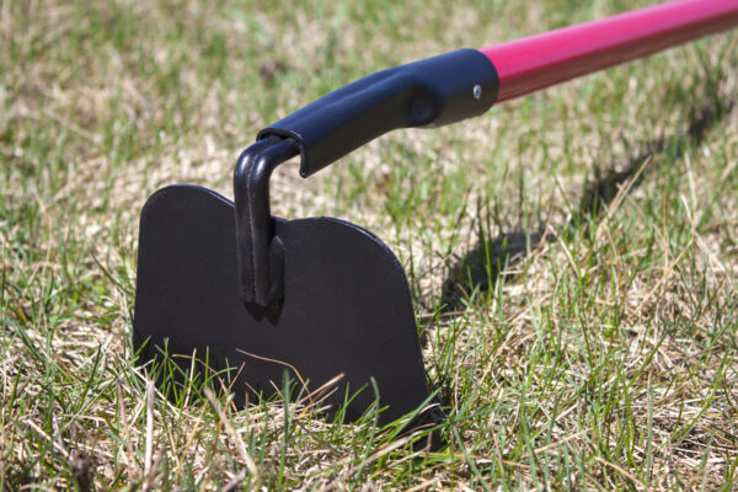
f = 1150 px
Q1. Not the length, the width: how wide is the curved metal shank?
A1. About 1.8 centimeters

Q2. length the hoe blade at (290, 336) please
A2. About 15.4 centimeters

